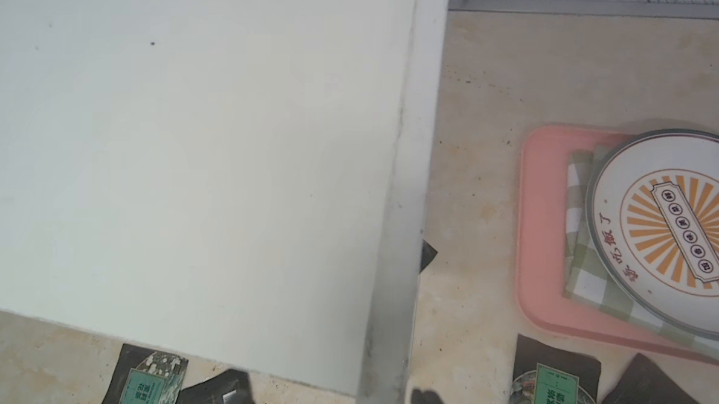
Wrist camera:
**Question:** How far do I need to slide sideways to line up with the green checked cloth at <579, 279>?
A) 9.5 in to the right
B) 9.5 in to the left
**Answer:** A) 9.5 in to the right

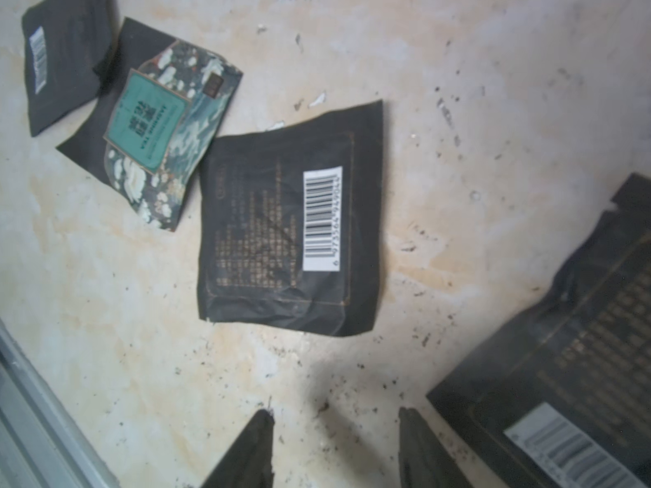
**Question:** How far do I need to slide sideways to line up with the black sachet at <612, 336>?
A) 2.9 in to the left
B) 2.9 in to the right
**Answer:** B) 2.9 in to the right

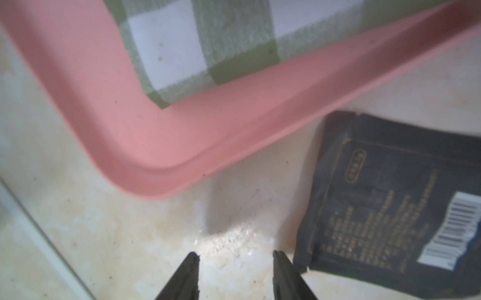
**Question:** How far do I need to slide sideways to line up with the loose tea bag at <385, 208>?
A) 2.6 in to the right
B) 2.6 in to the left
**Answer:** A) 2.6 in to the right

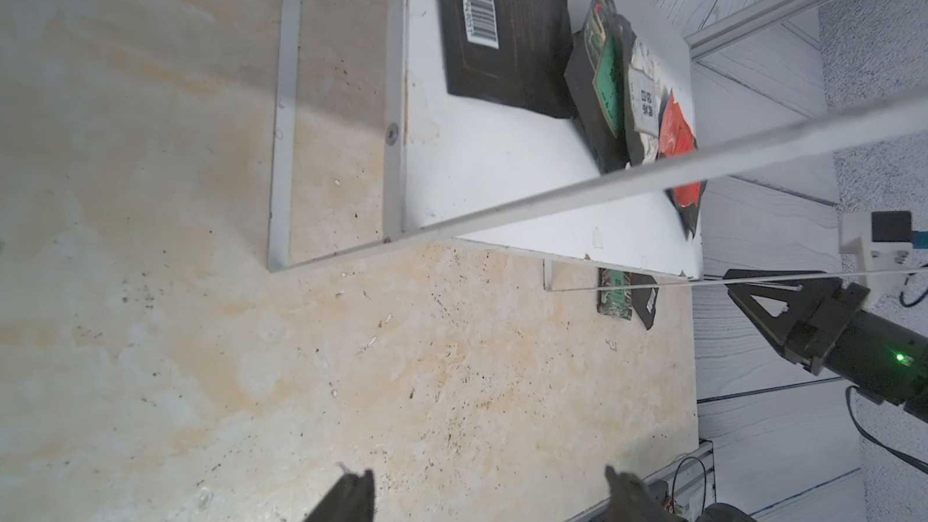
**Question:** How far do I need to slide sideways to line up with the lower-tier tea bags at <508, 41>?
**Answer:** 0.6 in to the right.

